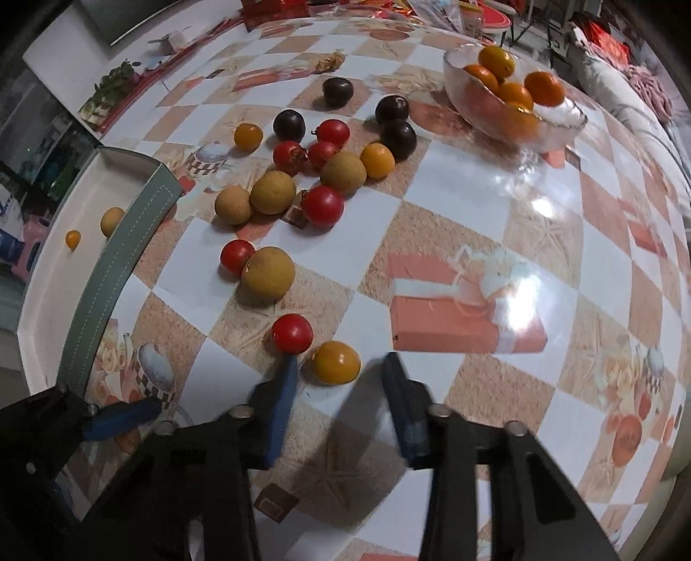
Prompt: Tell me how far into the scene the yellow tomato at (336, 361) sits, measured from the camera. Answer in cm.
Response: 11.5

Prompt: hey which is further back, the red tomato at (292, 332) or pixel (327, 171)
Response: pixel (327, 171)

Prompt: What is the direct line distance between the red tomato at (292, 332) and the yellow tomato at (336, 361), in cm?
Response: 2.4

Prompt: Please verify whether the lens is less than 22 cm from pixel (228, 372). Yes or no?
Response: Yes.

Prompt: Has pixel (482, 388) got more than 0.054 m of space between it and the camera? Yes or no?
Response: Yes.

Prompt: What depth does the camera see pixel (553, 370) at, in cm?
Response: 11.2

